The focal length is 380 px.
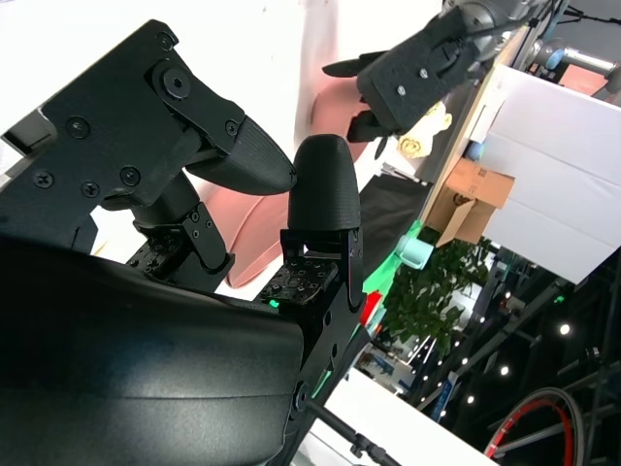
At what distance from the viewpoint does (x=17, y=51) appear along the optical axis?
0.169 metres

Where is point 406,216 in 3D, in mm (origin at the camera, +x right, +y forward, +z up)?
(267, 1101, 57)

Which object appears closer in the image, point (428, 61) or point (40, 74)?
point (40, 74)

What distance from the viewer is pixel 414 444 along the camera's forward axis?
5.980ft

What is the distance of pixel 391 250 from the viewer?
1.035 m

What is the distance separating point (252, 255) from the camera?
0.362 metres

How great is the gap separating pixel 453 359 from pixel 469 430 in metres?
0.816

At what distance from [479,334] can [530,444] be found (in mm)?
1276

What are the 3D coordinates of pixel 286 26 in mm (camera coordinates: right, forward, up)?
(-23, 336, 185)

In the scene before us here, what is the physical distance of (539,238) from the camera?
2.137 m

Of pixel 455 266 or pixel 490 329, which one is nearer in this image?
pixel 455 266

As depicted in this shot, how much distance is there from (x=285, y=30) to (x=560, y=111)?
6.206 feet

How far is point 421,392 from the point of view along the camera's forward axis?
462.8cm

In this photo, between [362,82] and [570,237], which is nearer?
[362,82]

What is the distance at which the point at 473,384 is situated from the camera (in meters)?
4.582

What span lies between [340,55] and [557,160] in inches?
72.91

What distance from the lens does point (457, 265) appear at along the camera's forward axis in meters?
3.568

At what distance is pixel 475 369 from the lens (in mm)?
4636

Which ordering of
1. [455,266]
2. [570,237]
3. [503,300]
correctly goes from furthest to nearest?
[503,300] > [455,266] > [570,237]

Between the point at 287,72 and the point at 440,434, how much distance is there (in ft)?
6.576

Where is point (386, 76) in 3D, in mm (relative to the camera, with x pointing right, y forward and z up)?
(69, 357, 149)

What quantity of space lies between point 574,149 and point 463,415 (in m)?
3.796

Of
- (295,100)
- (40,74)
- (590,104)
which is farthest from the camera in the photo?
(590,104)
